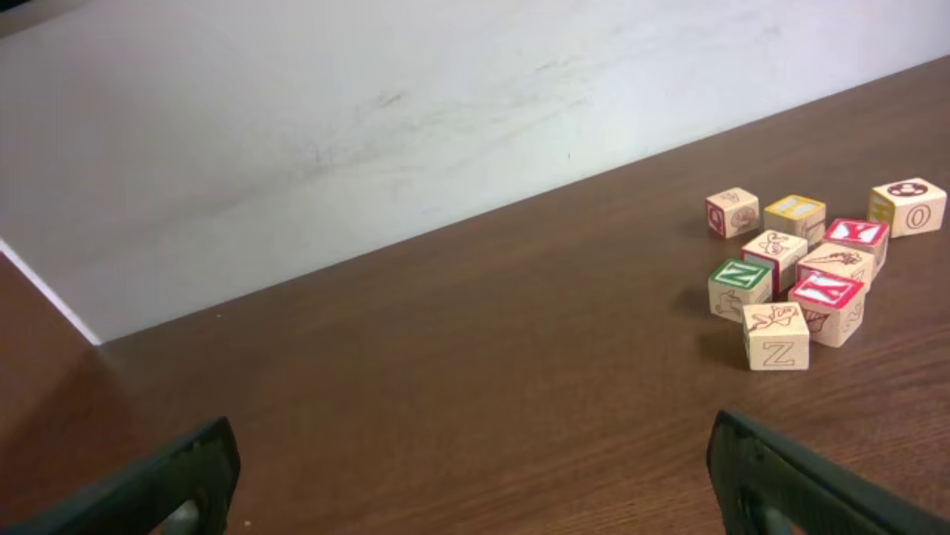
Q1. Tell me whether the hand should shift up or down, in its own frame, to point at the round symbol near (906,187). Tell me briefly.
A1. Move down.

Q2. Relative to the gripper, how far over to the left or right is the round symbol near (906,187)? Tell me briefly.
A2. It's 313 mm to the right.

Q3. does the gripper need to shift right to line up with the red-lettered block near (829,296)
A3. Yes.

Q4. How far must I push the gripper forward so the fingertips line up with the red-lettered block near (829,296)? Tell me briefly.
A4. About 175 mm along the axis.

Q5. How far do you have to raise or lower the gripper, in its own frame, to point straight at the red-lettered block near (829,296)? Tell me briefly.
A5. It's 66 mm down in the gripper's frame.

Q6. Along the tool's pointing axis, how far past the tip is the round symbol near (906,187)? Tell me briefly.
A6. Approximately 268 mm.

